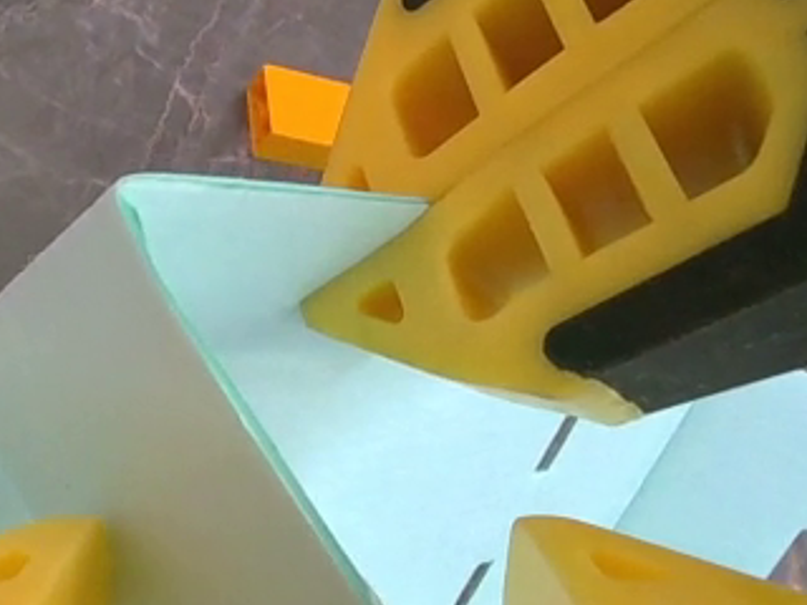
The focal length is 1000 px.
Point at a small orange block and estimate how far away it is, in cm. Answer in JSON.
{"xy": [293, 109], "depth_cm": 35.1}
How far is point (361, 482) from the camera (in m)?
0.160
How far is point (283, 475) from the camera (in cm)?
7.7
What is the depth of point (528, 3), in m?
0.103
